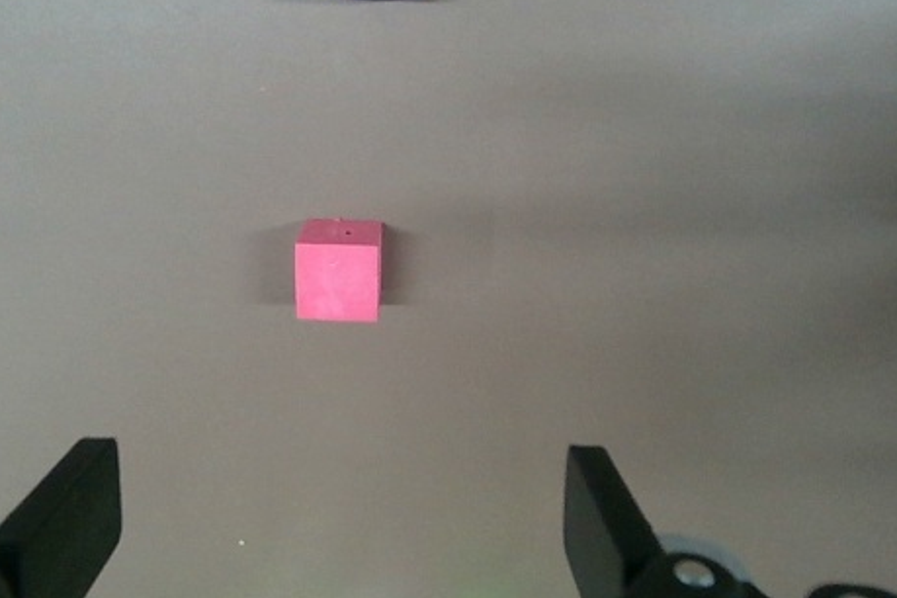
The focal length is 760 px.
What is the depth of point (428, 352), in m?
0.623
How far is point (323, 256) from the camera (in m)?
0.542
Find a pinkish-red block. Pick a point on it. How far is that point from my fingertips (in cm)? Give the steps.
Where the fingertips would meet: pixel (343, 488), depth ≈ 16.4 cm
Pinkish-red block: pixel (335, 251), depth ≈ 54.1 cm
Forward = object depth − fingertip depth = 54.1 − 16.4 = 37.7 cm
Right of the fingertips ≈ -3.0 cm
Down from the fingertips ≈ -2.7 cm
Distance = √(forward² + right² + down²) = √(37.7² + (-3.0)² + (-2.7)²) = 37.9 cm
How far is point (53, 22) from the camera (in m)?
0.562
